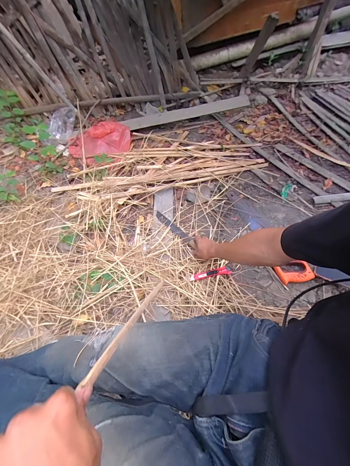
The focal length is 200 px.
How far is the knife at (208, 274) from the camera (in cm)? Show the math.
Edges: (190, 278), (231, 269)
Physical size parallel to the image plane ≈ 16.1 cm
Size in the image = sqrt((231 - 190)^2 + (278 - 269)^2) = 42 px
Depth = focal length * physical size / size in the image = 200 * 16.1 / 42 = 76.7 cm
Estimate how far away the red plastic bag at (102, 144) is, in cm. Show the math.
Edges: (69, 154), (129, 130)
Physical size parallel to the image plane ≈ 39.7 cm
Size in the image = sqrt((129 - 69)^2 + (154 - 130)^2) = 65 px
Depth = focal length * physical size / size in the image = 200 * 39.7 / 65 = 122.2 cm
